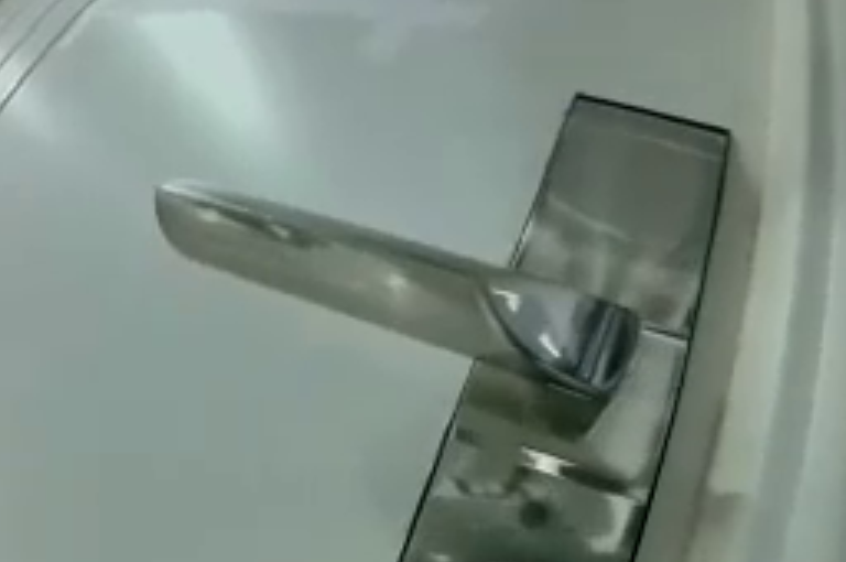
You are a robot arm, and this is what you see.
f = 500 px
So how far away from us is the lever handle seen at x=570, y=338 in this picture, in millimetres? Its depth is about 101mm.
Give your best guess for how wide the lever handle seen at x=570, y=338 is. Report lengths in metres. 0.019m wide.
